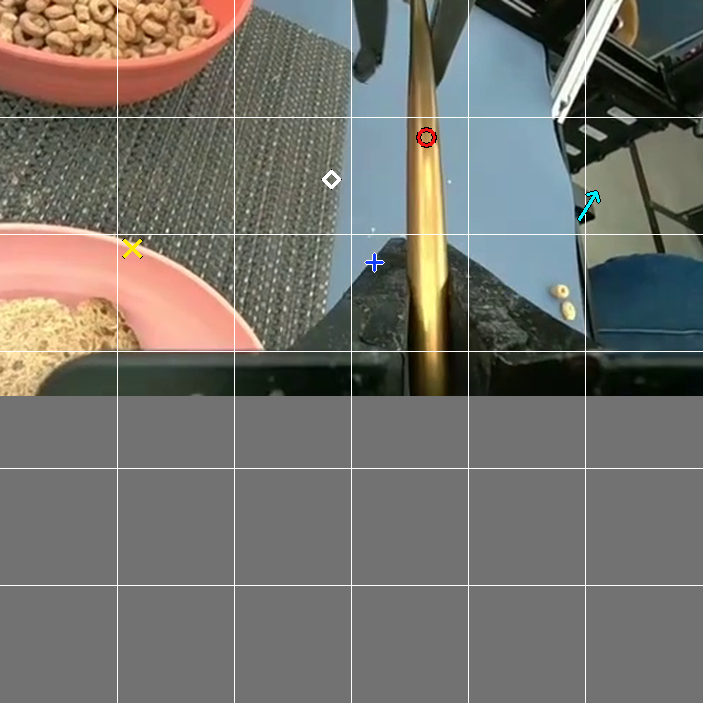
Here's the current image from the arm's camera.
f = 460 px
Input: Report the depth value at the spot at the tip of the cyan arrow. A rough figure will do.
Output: about 183 centimetres
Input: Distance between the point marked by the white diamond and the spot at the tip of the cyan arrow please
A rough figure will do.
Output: about 186 centimetres
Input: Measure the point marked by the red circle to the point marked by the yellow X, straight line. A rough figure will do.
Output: about 14 centimetres
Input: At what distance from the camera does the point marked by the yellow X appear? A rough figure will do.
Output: about 19 centimetres
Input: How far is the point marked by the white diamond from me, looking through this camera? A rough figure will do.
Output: about 28 centimetres
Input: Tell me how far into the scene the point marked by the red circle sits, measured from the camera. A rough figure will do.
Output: about 10 centimetres
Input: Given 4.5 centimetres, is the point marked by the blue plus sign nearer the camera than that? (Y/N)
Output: N
